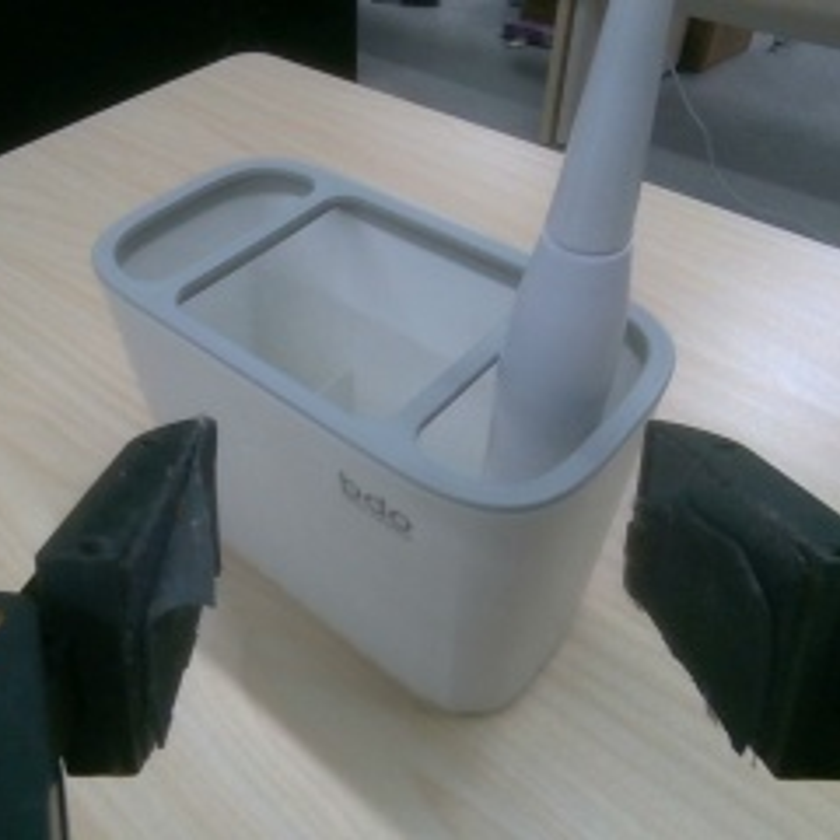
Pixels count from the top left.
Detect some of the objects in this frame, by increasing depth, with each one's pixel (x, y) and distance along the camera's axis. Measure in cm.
white electric toothbrush: [561, 351]; 14.9 cm
white toothbrush holder: [341, 341]; 27.1 cm

